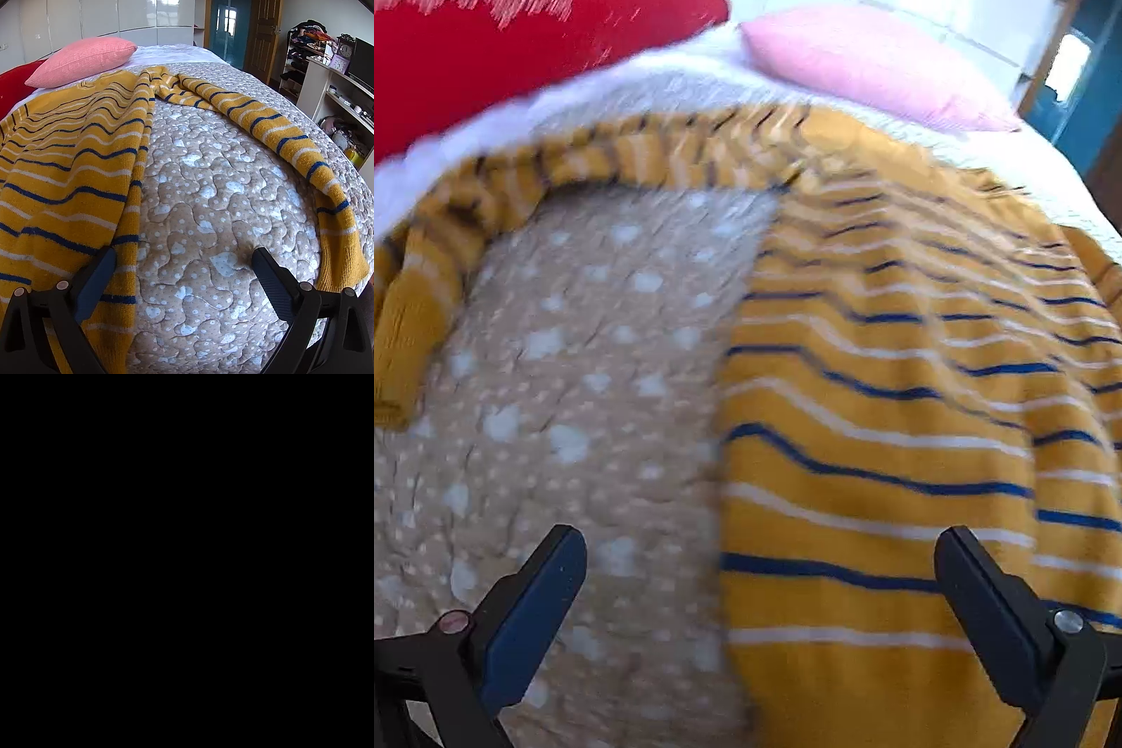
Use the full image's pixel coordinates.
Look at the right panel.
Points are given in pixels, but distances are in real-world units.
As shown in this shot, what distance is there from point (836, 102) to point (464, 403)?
0.61 m

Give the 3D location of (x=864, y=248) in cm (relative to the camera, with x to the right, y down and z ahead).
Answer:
(6.6, -7.3, 23.5)

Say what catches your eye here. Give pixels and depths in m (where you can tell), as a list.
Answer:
- red pillow (411,73)
- mustard-yellow sweater (892,411): 0.166 m

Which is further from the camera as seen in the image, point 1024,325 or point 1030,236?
point 1030,236

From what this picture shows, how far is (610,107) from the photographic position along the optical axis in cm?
37.4

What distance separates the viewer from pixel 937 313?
0.23 m

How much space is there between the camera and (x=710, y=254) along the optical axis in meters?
0.24

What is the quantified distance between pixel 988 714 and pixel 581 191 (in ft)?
1.12

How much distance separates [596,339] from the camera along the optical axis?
177 millimetres

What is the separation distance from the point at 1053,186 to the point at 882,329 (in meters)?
0.72

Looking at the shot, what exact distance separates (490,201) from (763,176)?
0.614ft

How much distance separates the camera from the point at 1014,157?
629 mm

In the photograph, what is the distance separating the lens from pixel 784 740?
0.305ft

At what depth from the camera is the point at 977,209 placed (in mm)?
350

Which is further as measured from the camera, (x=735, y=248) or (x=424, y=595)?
(x=735, y=248)

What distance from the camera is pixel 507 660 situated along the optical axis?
59 mm

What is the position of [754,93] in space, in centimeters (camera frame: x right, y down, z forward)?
(0.6, -36.6, 47.9)

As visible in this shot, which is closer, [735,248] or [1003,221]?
[735,248]
